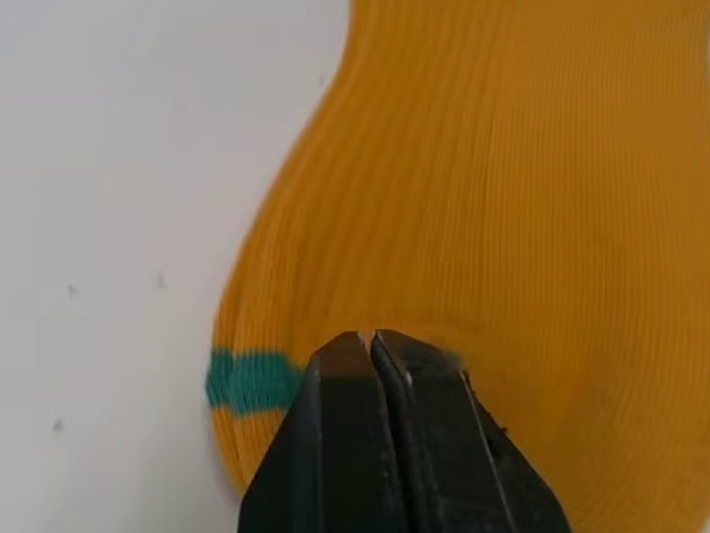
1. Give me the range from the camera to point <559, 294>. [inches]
4 inches.
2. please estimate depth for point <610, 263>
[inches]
5 inches.
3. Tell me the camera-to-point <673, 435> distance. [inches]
4 inches.
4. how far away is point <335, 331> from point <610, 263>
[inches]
2 inches.
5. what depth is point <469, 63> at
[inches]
6 inches.
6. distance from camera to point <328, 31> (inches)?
7 inches.
